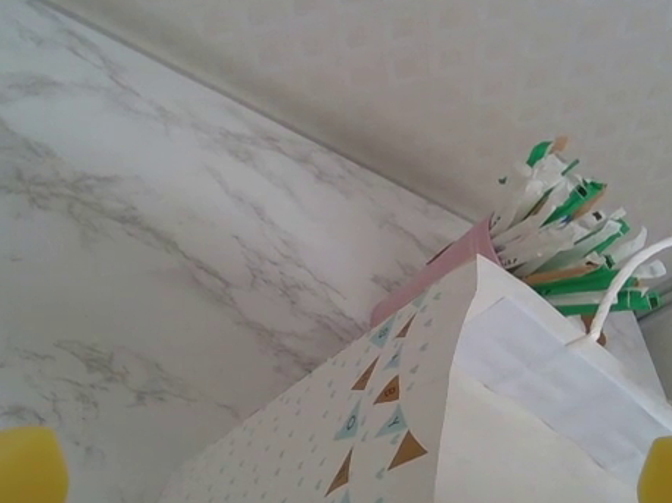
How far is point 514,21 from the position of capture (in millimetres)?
585

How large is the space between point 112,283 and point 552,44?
494 millimetres

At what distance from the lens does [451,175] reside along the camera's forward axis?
0.75 metres

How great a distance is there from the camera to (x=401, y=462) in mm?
143

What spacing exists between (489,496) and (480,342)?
4.57 inches

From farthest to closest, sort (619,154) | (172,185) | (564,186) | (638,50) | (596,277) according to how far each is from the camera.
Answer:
(619,154), (638,50), (172,185), (564,186), (596,277)

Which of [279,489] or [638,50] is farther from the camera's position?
[638,50]

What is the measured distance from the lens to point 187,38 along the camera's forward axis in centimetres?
60.1

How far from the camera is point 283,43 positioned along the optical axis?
0.60 metres

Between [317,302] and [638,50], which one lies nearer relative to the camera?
[317,302]

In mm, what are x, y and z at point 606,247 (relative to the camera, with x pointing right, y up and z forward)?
(196, 3, 410)

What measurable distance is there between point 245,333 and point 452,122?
0.38 metres

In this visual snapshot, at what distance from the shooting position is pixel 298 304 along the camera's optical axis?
1.681ft

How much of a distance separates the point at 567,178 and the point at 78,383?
0.39 m

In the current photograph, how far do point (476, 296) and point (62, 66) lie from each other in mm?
468

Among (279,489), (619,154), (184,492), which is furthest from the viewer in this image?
(619,154)

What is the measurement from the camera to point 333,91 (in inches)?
25.58

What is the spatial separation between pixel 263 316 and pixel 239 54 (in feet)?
0.97

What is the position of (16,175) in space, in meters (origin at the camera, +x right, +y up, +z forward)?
(-0.233, 0.056, 0.424)

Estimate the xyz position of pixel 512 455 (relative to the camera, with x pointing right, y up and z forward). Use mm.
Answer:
(84, -97, 266)

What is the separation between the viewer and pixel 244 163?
1.893 feet

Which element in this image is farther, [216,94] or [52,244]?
[216,94]

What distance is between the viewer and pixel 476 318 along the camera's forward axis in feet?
0.71
